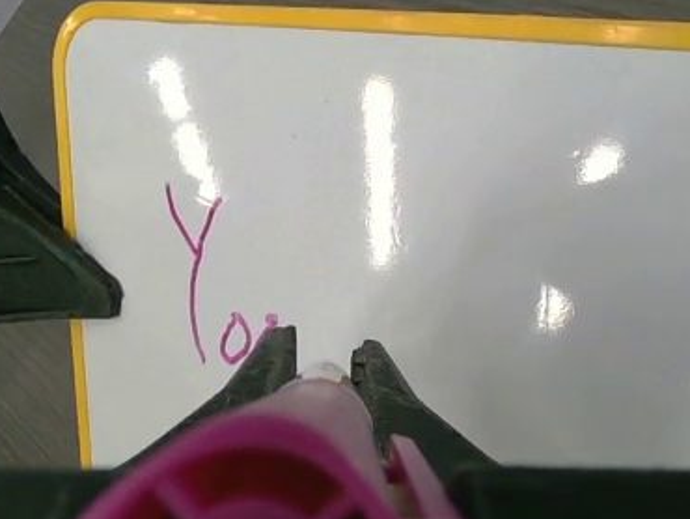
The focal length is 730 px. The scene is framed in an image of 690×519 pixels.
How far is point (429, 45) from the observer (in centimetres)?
18.9

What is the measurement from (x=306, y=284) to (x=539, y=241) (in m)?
0.072

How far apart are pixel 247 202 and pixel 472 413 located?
0.092 meters

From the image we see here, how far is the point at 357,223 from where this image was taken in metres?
0.209

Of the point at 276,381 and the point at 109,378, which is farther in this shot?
the point at 109,378

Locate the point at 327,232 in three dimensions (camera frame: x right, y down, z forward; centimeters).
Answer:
(-0.5, -0.8, 21.4)

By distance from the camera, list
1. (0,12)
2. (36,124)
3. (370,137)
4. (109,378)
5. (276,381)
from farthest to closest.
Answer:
(0,12), (36,124), (109,378), (370,137), (276,381)

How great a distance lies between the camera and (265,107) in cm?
21.5

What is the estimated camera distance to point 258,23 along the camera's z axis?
21.1cm

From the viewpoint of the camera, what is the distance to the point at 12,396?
47.2 centimetres

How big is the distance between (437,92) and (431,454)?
0.409 ft

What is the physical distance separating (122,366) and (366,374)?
0.539 ft

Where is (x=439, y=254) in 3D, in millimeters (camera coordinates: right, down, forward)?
(26, -1, 199)

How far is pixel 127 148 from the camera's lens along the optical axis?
241mm

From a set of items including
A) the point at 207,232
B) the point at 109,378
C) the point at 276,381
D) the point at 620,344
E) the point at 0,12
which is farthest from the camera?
the point at 0,12

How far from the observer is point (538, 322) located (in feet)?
0.618

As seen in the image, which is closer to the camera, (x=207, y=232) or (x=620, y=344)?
(x=620, y=344)

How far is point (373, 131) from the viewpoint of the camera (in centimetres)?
20.1

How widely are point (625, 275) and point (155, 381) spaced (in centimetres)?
16.0

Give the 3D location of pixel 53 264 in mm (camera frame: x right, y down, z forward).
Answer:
(-103, 2, 256)

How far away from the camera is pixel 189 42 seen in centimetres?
22.2

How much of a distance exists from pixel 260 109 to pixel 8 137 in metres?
0.137

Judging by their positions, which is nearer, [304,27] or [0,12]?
[304,27]
